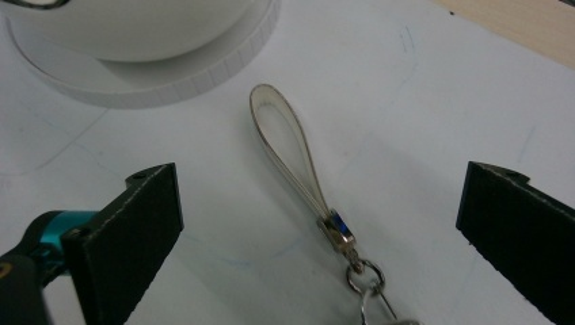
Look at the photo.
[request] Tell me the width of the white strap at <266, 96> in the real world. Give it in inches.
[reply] 0.8 inches.
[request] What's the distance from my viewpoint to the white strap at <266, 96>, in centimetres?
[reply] 16.7 centimetres.
